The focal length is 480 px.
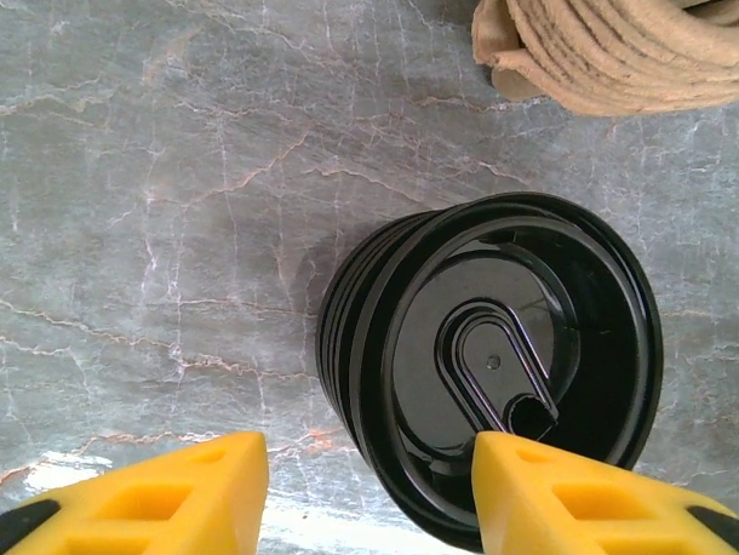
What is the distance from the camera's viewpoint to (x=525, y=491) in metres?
0.068

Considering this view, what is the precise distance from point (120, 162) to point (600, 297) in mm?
156

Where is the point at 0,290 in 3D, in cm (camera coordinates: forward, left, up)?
(14.9, 11.7, -0.4)

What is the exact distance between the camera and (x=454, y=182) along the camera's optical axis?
188 mm

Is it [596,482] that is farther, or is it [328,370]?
[328,370]

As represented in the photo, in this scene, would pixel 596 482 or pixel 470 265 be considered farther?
pixel 470 265

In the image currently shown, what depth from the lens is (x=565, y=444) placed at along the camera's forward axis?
0.139 meters

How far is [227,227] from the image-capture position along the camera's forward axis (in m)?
0.166

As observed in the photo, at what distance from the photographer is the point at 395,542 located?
0.189 m

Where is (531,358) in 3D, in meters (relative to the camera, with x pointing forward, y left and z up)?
(0.141, -0.048, -0.024)

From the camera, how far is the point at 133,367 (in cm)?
16.0

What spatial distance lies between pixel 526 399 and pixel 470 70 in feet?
0.415

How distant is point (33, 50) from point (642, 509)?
0.195 meters

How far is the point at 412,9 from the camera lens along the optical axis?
180 mm

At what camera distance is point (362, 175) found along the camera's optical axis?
0.178 metres

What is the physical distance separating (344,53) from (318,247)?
0.072 metres

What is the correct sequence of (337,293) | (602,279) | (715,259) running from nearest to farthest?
(602,279) → (337,293) → (715,259)

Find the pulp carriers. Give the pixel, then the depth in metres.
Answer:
(612, 46), 0.115 metres
